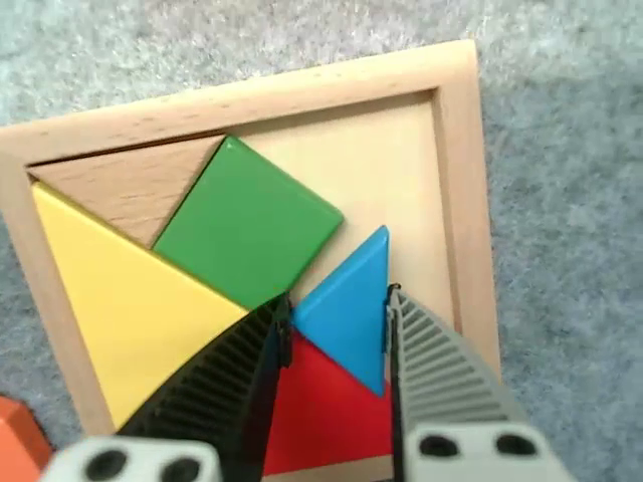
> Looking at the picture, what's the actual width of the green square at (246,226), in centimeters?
3.5 cm.
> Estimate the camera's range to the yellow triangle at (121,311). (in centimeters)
12.0 cm.
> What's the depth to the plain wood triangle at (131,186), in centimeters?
11.2 cm.
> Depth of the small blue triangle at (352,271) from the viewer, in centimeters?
11.3 cm.
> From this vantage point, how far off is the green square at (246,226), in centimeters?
11.5 cm.
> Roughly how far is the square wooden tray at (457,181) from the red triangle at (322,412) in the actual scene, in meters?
0.075 m.
